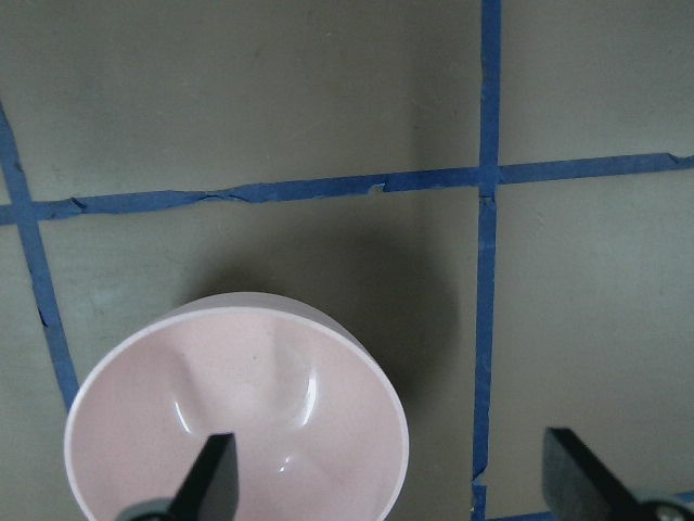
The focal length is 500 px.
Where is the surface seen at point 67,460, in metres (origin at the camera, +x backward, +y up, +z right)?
(-0.214, -0.087, -0.123)

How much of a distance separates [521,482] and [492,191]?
0.196 metres

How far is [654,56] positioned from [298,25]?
0.179 meters

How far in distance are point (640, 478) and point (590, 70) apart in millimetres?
268

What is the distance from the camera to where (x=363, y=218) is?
0.863 feet

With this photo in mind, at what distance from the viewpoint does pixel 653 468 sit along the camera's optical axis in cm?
33.5

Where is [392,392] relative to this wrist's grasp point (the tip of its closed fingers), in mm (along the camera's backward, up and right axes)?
(-54, 2, 6)

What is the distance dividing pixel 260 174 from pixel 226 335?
9.0 cm

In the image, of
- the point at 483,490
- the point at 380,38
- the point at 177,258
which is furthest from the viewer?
the point at 483,490

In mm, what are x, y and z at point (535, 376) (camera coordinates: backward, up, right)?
(-303, -72, 110)

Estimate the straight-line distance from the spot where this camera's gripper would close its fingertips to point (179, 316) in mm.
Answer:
98

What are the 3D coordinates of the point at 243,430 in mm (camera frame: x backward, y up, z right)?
(-292, -101, -64)

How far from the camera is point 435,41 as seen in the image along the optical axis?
240 millimetres

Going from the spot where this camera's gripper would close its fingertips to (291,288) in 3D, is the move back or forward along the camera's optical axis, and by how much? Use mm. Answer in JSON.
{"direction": "forward", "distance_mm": 112}

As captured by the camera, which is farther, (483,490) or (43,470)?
(483,490)

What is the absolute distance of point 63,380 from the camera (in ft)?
0.905

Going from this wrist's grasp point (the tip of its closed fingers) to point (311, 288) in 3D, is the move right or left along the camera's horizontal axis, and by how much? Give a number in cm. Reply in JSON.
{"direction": "left", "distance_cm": 3.4}

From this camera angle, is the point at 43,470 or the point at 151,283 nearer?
the point at 151,283

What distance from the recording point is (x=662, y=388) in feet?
1.033

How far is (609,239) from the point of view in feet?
0.919

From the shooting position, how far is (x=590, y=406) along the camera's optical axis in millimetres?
314

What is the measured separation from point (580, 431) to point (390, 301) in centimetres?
15.7

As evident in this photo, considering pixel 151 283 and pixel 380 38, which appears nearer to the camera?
pixel 380 38

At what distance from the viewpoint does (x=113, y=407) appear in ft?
0.781

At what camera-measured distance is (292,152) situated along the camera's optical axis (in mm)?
249

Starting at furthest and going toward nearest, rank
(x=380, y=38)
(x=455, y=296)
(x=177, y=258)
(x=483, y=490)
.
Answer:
(x=483, y=490) → (x=455, y=296) → (x=177, y=258) → (x=380, y=38)

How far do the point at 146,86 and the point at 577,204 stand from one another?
0.227 meters
